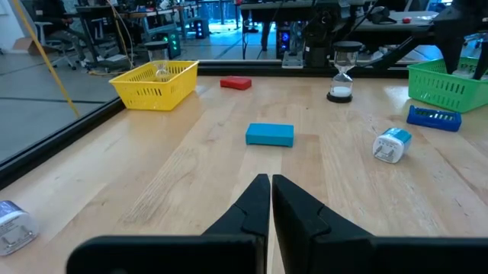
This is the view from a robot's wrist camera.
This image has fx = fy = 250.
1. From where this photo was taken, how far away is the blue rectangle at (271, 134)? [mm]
320
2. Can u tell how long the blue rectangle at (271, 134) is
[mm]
60
